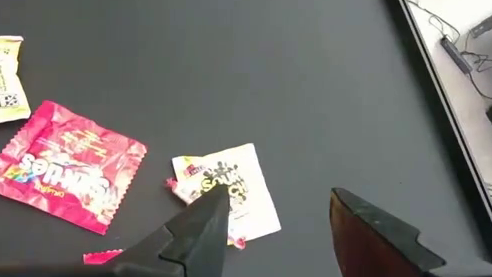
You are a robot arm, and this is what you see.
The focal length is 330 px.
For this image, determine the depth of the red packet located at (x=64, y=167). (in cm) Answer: It's 22.9 cm away.
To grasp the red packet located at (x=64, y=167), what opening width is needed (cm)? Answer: Approximately 8.3 cm.
